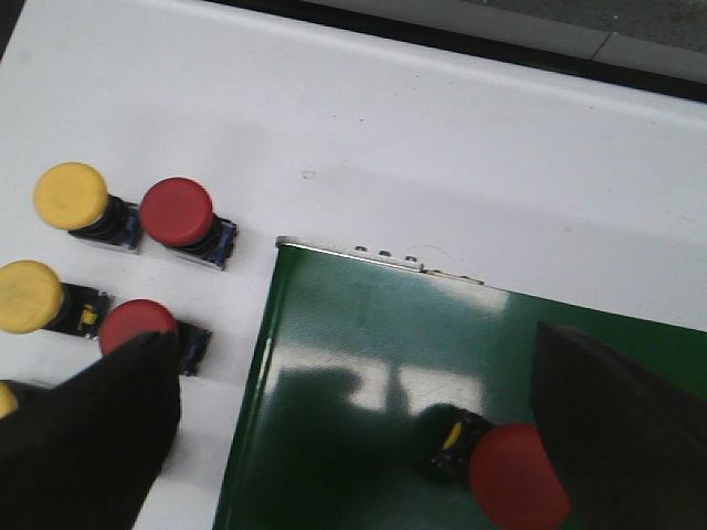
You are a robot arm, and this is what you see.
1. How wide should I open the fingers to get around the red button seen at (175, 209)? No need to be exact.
0.04 m
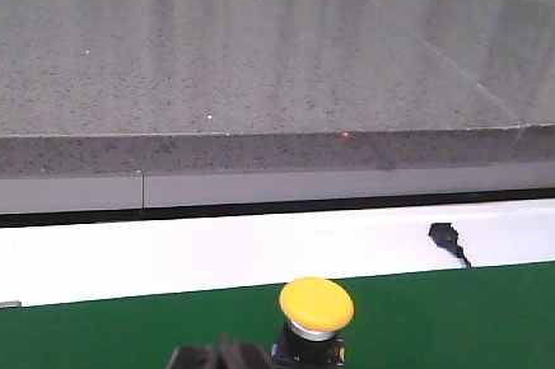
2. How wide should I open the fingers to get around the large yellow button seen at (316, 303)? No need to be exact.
0.04 m
